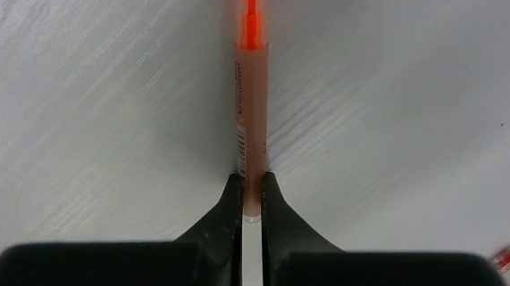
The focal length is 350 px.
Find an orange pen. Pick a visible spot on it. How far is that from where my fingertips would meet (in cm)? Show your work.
Where the fingertips would meet: pixel (251, 180), depth ≈ 14.9 cm
Orange pen: pixel (252, 49), depth ≈ 11.4 cm
Ahead = object depth − fingertip depth = 11.4 − 14.9 = -3.5 cm
Right of the fingertips ≈ 0.1 cm
Down from the fingertips ≈ -4.7 cm
Straight-line distance = √(ahead² + right² + down²) = √((-3.5)² + 0.1² + (-4.7)²) = 5.9 cm
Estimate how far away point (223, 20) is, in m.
0.112
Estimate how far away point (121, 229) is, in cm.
15.8
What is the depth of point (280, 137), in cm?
14.3
